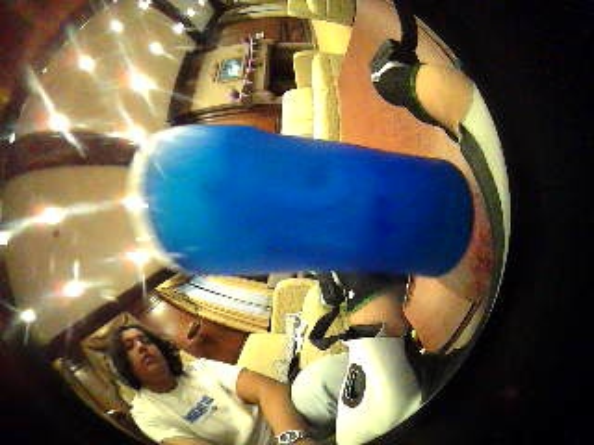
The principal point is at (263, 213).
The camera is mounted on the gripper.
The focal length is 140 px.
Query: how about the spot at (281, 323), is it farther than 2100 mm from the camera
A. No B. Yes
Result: A.
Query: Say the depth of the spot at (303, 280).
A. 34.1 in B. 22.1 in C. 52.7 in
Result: A.
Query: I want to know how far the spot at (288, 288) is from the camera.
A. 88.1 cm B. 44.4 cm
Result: A.
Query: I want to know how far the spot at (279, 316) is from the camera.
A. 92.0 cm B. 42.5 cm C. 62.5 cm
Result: A.
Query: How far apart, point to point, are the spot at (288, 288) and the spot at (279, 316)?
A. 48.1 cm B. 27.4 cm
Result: B.
